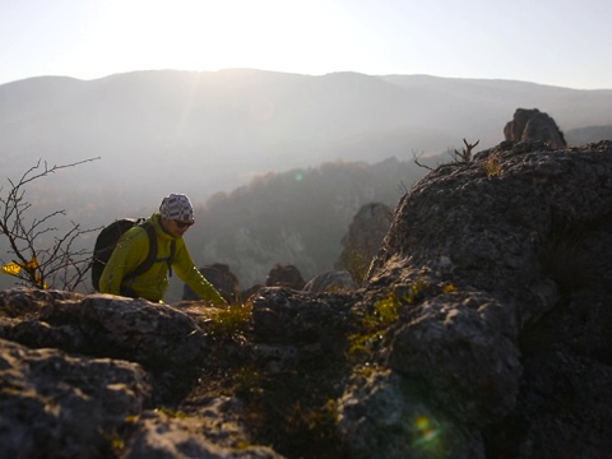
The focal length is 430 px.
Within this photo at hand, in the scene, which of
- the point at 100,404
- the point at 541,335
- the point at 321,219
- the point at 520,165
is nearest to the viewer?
the point at 100,404

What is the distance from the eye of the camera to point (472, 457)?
3099 mm

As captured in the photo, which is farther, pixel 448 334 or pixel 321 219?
pixel 321 219

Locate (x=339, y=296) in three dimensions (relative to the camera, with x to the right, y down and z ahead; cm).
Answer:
(37, 73, 466)

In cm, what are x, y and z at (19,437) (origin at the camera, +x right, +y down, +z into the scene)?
(-153, 112, 238)

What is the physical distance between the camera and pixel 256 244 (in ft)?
233

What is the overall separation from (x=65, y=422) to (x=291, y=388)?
66.0 inches

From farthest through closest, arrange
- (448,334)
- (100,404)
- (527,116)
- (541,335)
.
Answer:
(527,116) → (541,335) → (448,334) → (100,404)

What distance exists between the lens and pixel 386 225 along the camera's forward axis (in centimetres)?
2780

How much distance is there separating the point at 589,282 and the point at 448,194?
6.05 ft

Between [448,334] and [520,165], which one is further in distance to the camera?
[520,165]

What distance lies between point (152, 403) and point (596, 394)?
367 centimetres

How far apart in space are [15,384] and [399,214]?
4485 mm

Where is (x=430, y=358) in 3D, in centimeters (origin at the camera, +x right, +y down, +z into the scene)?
(94, 98, 322)

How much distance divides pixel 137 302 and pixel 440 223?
343 cm

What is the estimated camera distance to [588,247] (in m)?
4.86

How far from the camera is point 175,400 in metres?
3.36

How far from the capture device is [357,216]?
2906 centimetres

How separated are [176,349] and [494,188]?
13.4 feet

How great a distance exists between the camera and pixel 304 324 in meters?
4.32

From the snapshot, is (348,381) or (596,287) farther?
(596,287)

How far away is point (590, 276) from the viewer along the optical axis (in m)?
4.53

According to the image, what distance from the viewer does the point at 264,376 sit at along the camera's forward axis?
3737mm
